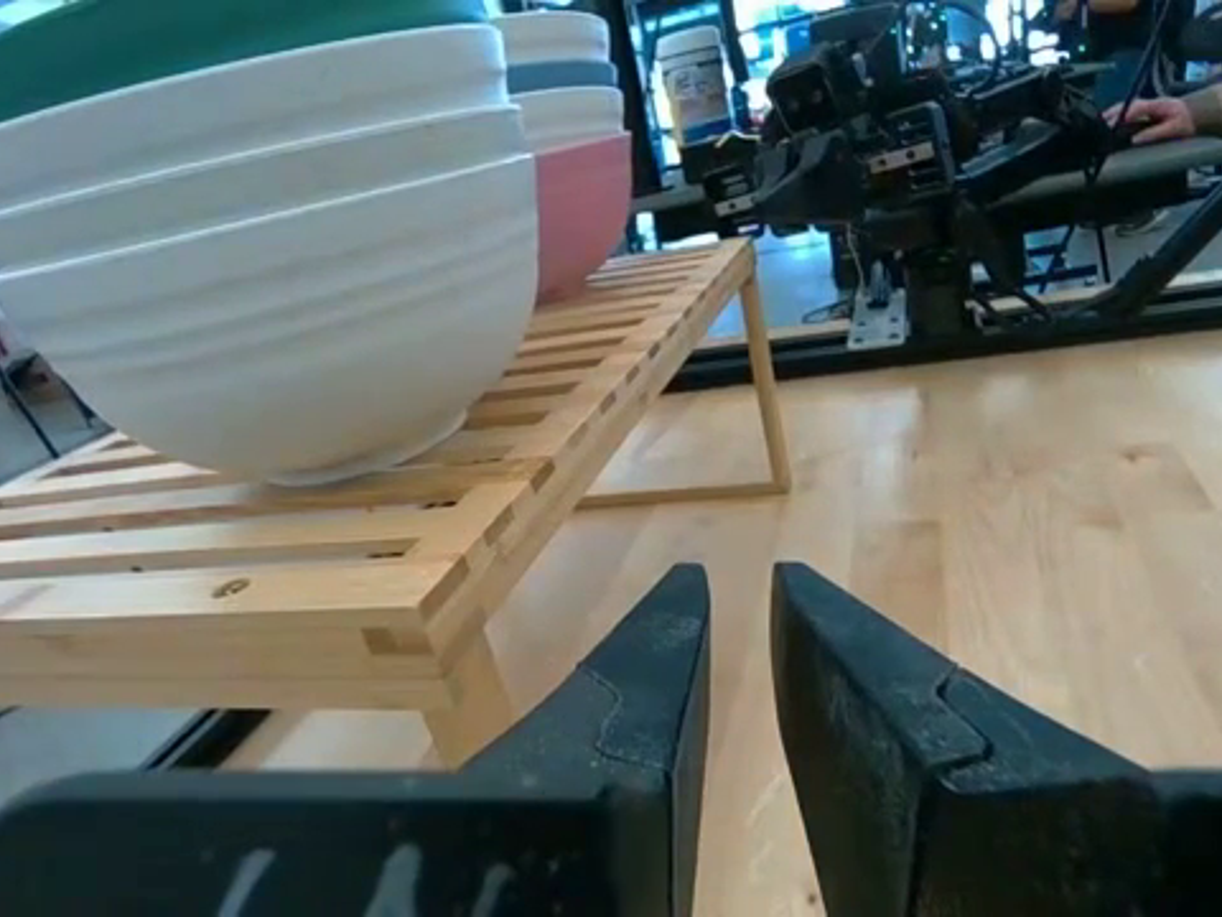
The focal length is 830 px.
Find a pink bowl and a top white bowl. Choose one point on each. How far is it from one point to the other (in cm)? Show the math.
Pink bowl: pixel (584, 169), depth ≈ 40.2 cm
Top white bowl: pixel (561, 42), depth ≈ 38.4 cm
Gap across the image ≈ 5.4 cm
Depth gap = 40.2 − 38.4 = 1.8 cm
Straight-line distance = √(gap across the image² + depth gap²) = √(5.4² + 1.8²) = 5.7 cm
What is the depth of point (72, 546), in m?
0.233
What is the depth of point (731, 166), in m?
0.605
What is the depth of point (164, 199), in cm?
16.5
